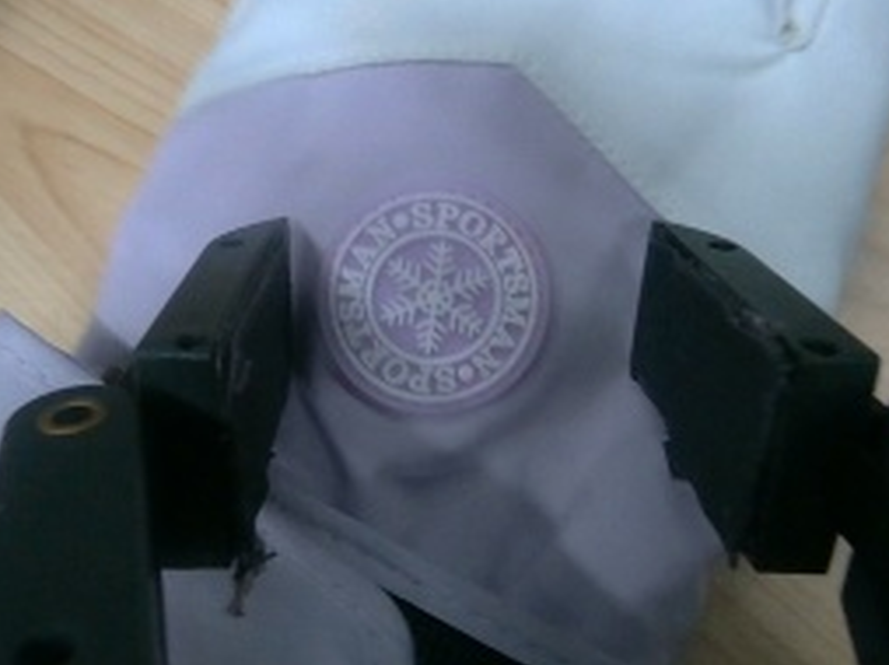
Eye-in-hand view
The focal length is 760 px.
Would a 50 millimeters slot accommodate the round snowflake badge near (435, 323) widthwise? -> yep
